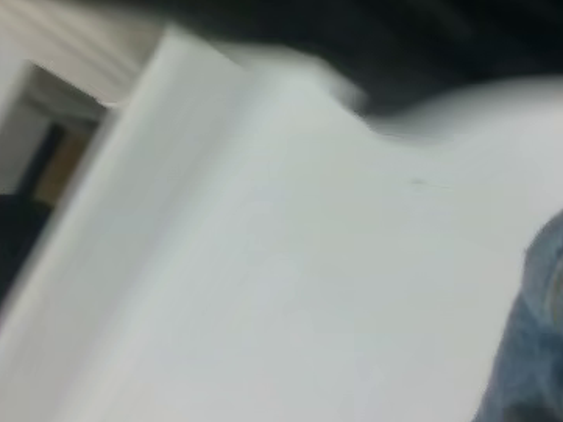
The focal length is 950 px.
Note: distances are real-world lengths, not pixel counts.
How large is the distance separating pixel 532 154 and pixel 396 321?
3.74 inches

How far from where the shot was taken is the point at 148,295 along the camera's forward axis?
62.3cm

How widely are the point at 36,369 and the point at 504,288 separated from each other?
42.0 centimetres

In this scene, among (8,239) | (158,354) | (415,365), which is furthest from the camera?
(8,239)

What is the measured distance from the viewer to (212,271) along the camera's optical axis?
57.6 cm

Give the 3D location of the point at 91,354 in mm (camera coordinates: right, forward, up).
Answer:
(-131, 648, -99)

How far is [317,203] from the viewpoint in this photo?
527 mm

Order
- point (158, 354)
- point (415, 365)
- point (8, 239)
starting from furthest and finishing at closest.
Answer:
point (8, 239) > point (158, 354) > point (415, 365)

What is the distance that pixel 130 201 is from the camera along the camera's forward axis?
0.71 meters

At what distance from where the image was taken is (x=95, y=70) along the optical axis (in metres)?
0.94

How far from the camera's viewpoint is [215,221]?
0.60 m

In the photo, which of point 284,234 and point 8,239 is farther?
point 8,239

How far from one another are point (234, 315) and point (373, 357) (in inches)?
4.89

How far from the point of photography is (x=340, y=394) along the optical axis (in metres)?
0.44

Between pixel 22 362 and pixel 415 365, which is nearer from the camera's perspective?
pixel 415 365

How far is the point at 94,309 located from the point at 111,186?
0.12 meters

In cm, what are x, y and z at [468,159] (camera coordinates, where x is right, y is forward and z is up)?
(8.7, 44.9, 2.4)

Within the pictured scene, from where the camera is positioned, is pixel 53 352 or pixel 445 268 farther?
pixel 53 352

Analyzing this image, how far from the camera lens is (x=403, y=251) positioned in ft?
1.49

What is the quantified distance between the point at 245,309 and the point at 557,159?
20.1 centimetres

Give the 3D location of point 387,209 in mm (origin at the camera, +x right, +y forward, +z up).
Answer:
(53, 476, 1)

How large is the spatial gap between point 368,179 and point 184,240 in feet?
0.54

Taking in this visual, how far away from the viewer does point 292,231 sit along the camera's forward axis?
1.747ft
